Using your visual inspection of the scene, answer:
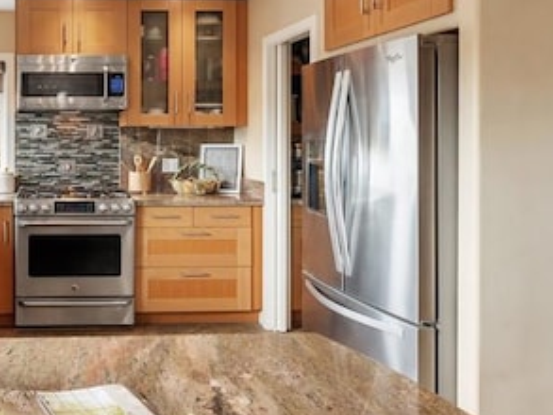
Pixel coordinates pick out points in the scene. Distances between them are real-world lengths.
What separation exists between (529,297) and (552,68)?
2.36ft

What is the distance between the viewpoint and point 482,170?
75.8 inches

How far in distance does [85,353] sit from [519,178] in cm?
148

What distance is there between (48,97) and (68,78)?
0.20 metres

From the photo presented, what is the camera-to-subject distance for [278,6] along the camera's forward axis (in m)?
3.40

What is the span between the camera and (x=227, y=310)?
3785 millimetres

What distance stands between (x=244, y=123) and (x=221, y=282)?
3.82ft

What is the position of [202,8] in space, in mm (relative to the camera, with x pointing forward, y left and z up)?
(3913, 532, 1450)

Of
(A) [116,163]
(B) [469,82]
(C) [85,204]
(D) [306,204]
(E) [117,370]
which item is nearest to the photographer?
(E) [117,370]

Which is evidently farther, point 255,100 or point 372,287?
point 255,100

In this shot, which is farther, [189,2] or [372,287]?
[189,2]

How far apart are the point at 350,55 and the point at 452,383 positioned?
1.21m

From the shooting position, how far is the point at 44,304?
11.1 feet

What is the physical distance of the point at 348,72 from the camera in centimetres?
224

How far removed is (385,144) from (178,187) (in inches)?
84.9

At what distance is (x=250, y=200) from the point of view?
3728 mm

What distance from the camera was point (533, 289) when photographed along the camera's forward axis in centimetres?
202

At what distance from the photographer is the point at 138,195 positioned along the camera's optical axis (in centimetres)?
383

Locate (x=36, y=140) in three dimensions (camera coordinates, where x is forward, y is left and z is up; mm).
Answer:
(3868, 1787, 491)

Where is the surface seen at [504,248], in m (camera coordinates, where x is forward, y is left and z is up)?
(1.97, -0.68, -0.11)

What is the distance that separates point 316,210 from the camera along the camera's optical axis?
8.68 ft

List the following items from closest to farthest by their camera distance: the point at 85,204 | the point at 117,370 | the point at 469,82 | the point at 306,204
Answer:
the point at 117,370
the point at 469,82
the point at 306,204
the point at 85,204

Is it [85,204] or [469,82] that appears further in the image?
[85,204]
